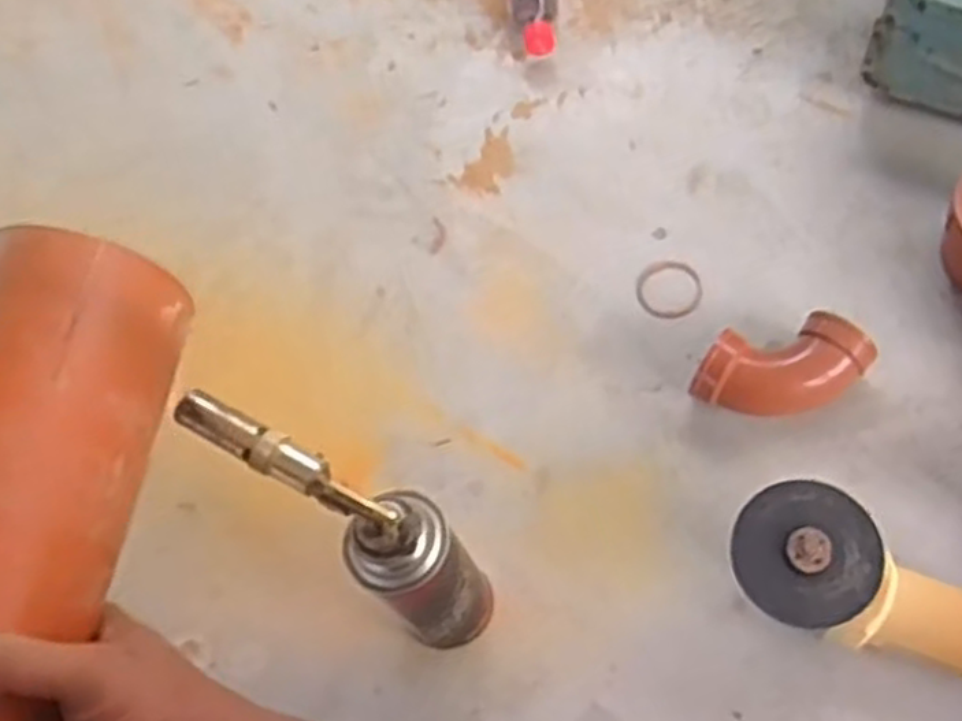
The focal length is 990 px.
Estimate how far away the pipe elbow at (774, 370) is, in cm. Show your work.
Endpoints: (689, 387), (876, 349)
True span ~ 15.7 cm
Apparent span = sqrt((876 - 689)**2 + (387 - 349)**2) = 191 px
Distance = focal length * true span / apparent span = 990 * 15.7 / 191 = 81.4 cm
